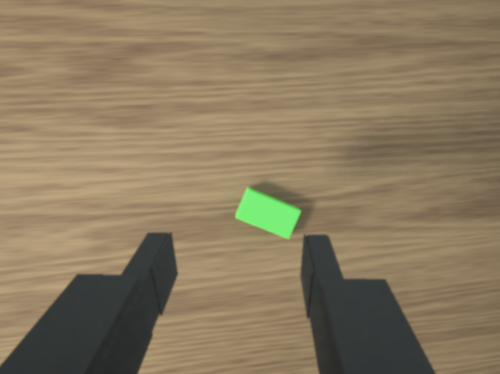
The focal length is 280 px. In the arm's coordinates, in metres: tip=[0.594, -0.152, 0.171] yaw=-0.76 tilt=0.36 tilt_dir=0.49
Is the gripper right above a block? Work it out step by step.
Block: at (267, 212)
Where the gripper would land: (234, 210)
Gap right in the picture ≈ 0.023 m
Gap up in the picture ≈ 0.001 m
Picture right, in the arm's axes = (cos(yaw), sin(yaw)) = (cos(-0.76), sin(-0.76)) = (0.725, -0.689)
Picture up, in the arm's axes = (-sin(yaw), cos(yaw)) = (0.689, 0.725)
Move = gap right × picture right + gap up × picture up = 0.023 × (0.725, -0.689) + 0.001 × (0.689, 0.725) = (0.017, -0.015) m
New position = tip + move = (0.594, -0.152) + (0.017, -0.015) = (0.611, -0.167) m
Length of the move = √(0.017² + (-0.015)²) = 0.023 m
Lined up (within 0.02 m)? 0.023 ≥ 0.02, so no
